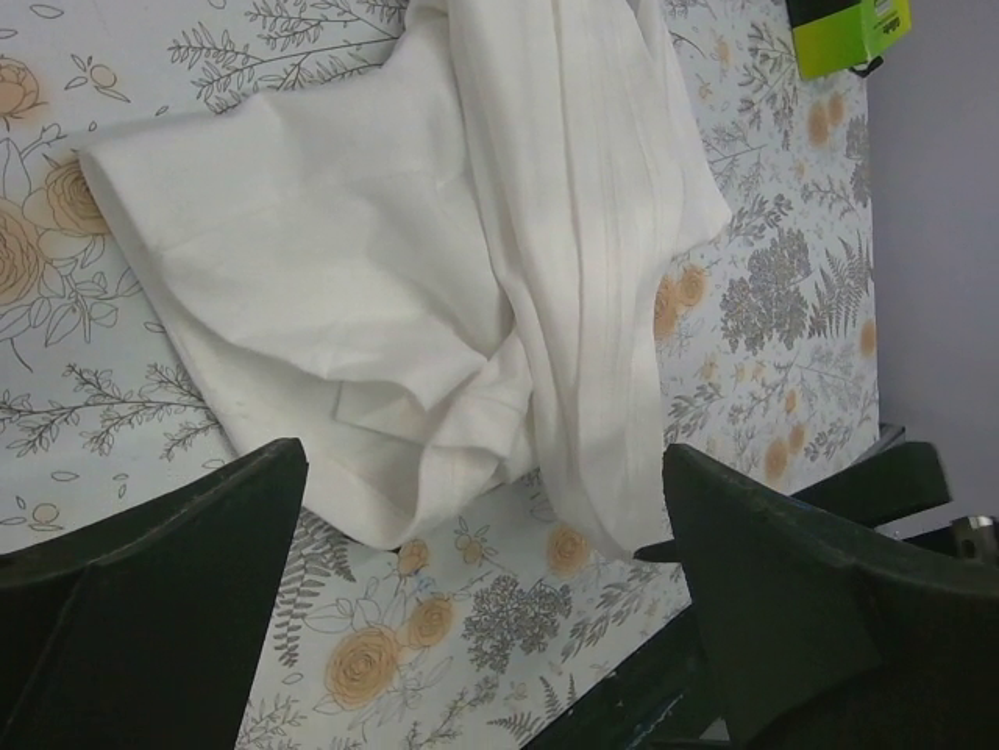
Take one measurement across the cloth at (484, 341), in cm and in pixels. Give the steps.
Actual span: about 24.1 cm
Edges: (366, 75), (563, 519)
Span in the image = sqrt((563 - 366)^2 + (519 - 75)^2) = 486 px
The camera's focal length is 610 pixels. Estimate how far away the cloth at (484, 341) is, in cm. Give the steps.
Distance from the camera = focal length * actual span / span in the image = 610 * 24.1 / 486 = 30.2 cm
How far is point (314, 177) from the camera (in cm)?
26.3
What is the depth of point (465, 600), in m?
0.339
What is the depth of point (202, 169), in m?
0.237
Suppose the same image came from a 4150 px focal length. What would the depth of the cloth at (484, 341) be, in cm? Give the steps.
Distance from the camera = focal length * actual span / span in the image = 4150 * 24.1 / 486 = 205.8 cm
